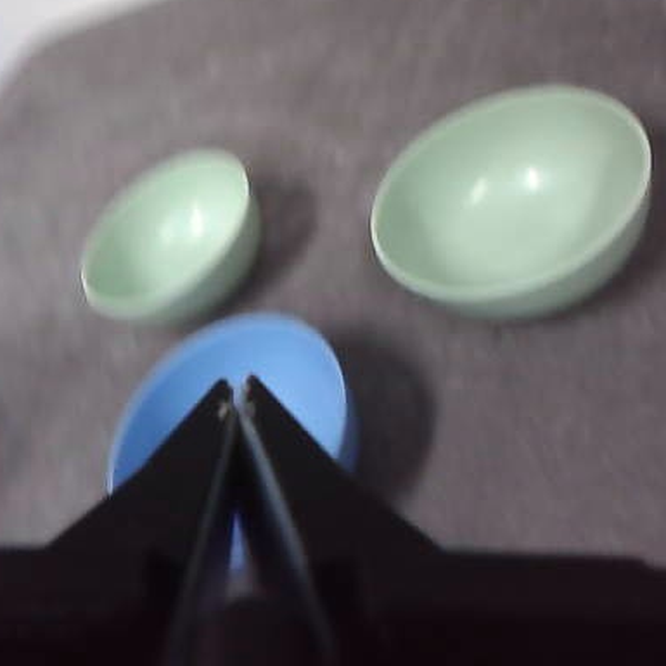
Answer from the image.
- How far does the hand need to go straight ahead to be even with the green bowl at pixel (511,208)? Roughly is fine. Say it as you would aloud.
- Twelve inches.
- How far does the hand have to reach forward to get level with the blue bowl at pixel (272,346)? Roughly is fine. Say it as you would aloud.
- Ten inches.
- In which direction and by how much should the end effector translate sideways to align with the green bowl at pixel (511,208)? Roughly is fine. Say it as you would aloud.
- Six inches right.
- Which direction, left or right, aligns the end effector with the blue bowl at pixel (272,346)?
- Right.
